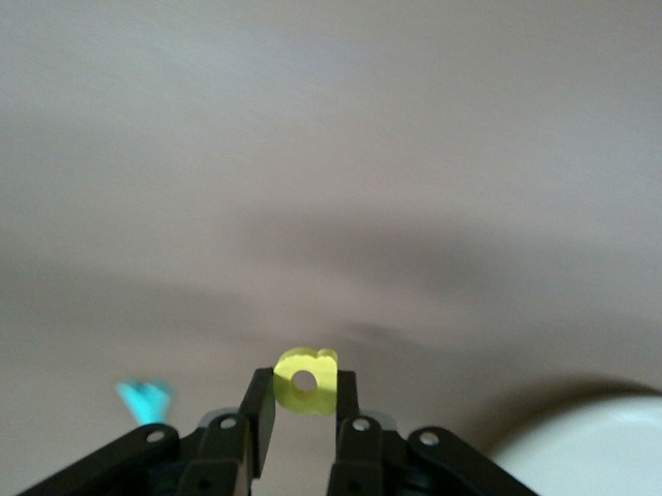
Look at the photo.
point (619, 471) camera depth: 247 millimeters.
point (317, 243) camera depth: 221 millimeters.
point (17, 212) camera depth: 217 millimeters.
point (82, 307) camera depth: 230 millimeters.
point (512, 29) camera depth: 196 millimeters.
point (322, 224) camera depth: 219 millimeters.
